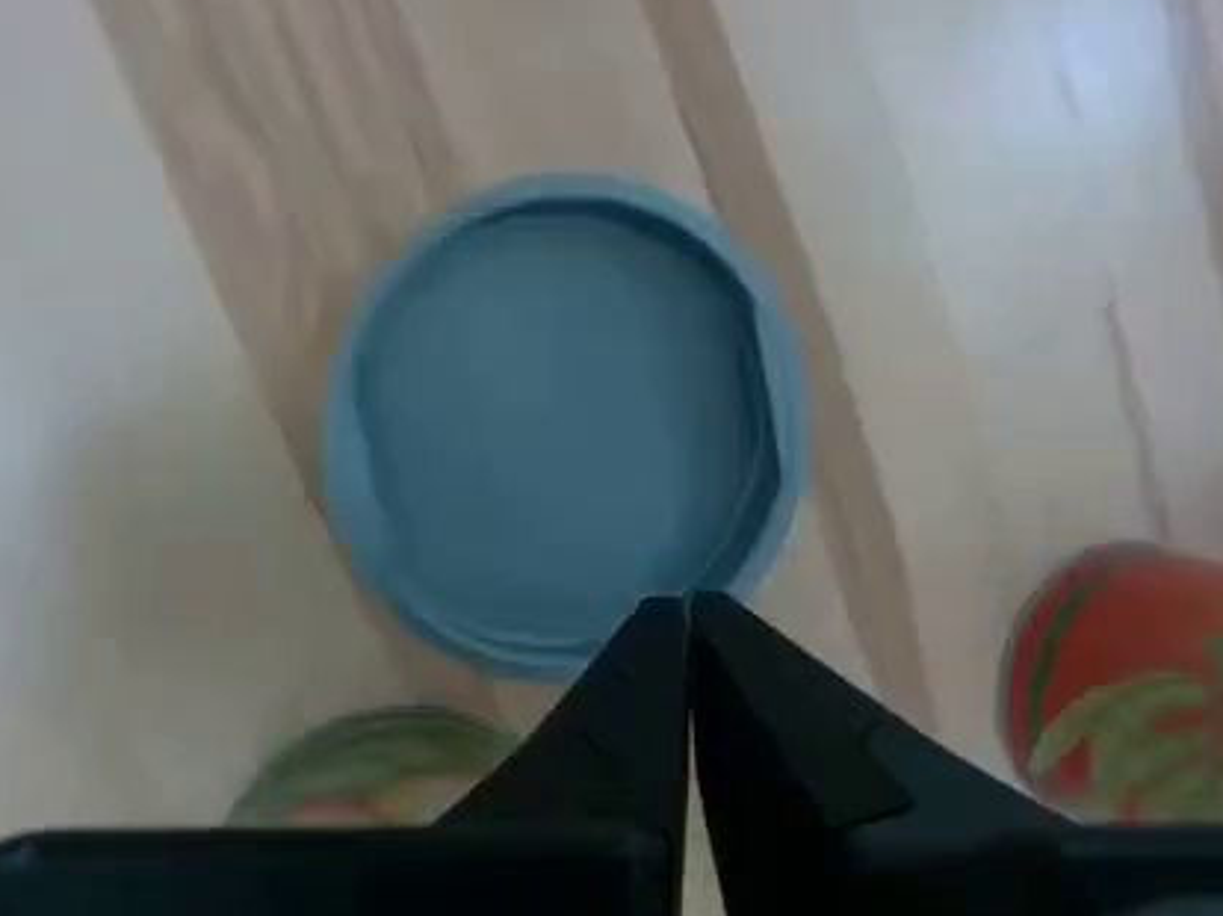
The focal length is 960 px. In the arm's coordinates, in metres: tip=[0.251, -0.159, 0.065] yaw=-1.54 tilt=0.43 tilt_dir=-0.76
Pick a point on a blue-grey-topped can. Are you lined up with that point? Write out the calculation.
Blue-grey-topped can: pixel (559, 418)
Going straight down, the gripper lands at: (537, 558)
Error right in the image ≈ 0.005 m
Error up in the image ≈ 0.025 m
Image right, in the arm's axes = (cos(yaw), sin(yaw)) = (cos(-1.54), sin(-1.54)) = (0.031, -1.000)
Image up, in the arm's axes = (-sin(yaw), cos(yaw)) = (1.000, 0.031)
Move = error right · image right + error up · image up = 0.005 · (0.031, -1.000) + 0.025 · (1.000, 0.031) = (0.025, -0.004) m
New position = tip + move = (0.251, -0.159) + (0.025, -0.004) = (0.276, -0.163) m
Distance to move = √(0.025² + (-0.004)²) = 0.025 m
Lined up (within 0.02 m)? 0.025 ≥ 0.02, so no
